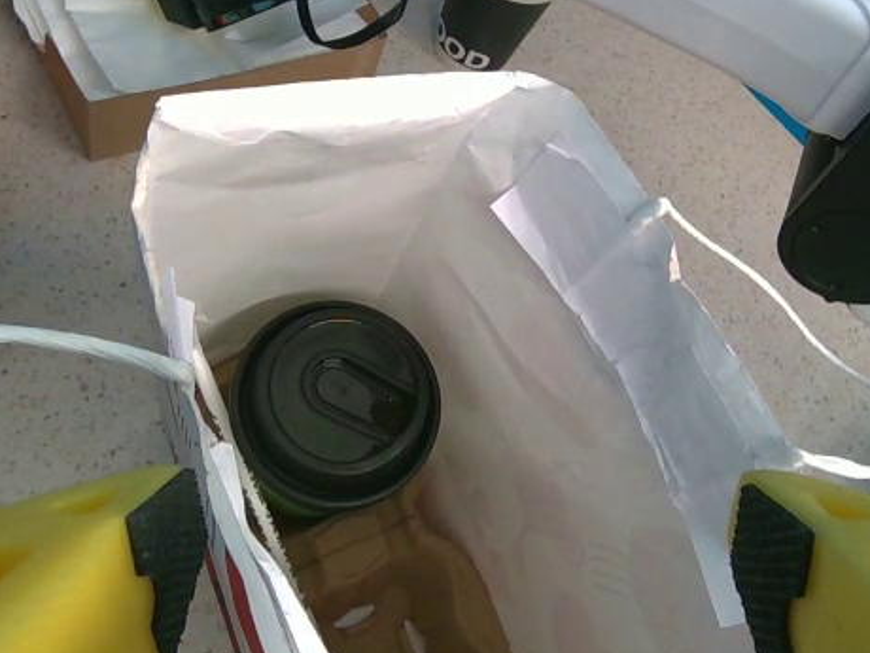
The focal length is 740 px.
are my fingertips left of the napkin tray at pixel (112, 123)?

nope

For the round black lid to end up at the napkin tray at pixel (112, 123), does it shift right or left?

left

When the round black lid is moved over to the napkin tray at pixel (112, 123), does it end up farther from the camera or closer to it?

farther

